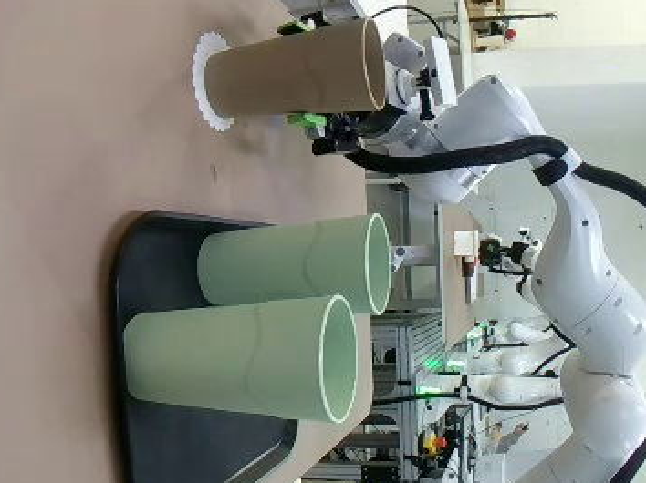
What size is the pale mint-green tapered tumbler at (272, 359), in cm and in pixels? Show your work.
Physical size ~ 17.0 cm
Opposite edges: (125, 359), (356, 359)
Size in pixels = 356 - 125 = 231 px
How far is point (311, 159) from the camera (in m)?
0.867
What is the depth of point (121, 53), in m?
0.443
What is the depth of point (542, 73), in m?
4.005
